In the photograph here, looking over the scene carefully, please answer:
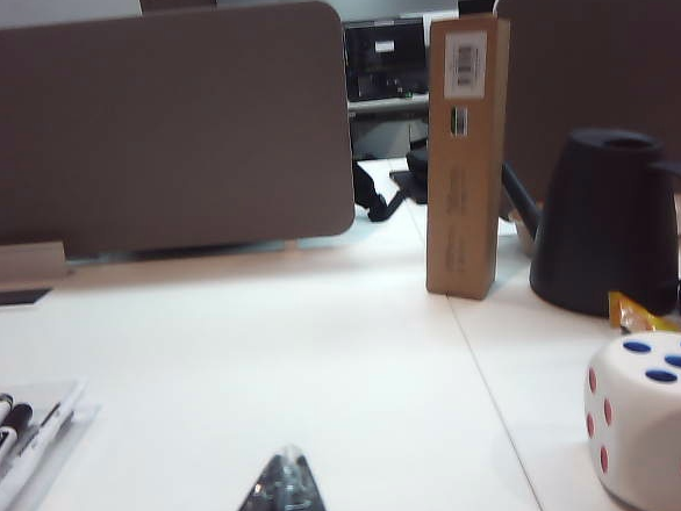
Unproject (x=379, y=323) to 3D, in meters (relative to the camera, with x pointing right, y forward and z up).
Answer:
(0.041, 0.556, -0.072)

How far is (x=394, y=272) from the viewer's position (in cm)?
68.8

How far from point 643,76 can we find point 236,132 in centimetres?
53.2

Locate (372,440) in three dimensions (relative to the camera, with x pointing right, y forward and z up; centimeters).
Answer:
(2.3, 38.3, -13.4)

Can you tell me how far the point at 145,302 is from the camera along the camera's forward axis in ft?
2.157

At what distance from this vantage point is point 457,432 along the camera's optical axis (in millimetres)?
385

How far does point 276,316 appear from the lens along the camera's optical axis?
590 millimetres

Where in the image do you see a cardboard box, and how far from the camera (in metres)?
[465, 153], 0.548 metres

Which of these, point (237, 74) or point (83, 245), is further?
point (83, 245)

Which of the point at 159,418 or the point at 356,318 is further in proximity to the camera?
the point at 356,318

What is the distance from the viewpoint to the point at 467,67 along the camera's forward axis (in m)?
0.517

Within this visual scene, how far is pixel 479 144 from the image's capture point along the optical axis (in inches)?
21.19

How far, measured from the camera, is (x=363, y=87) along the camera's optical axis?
3455 millimetres

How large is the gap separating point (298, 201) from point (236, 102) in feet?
0.518

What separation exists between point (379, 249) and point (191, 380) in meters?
0.374

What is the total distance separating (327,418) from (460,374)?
12.4cm

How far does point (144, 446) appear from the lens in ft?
1.304

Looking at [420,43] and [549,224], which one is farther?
[420,43]
